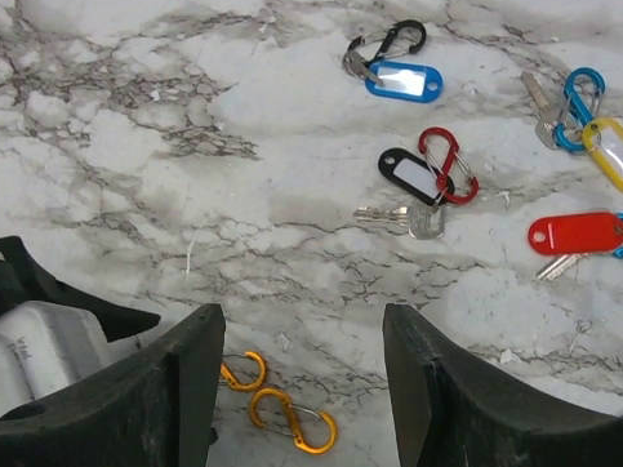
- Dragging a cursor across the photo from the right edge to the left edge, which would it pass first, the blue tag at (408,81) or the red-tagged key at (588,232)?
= the red-tagged key
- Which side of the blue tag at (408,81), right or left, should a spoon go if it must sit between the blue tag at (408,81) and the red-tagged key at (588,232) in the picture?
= right
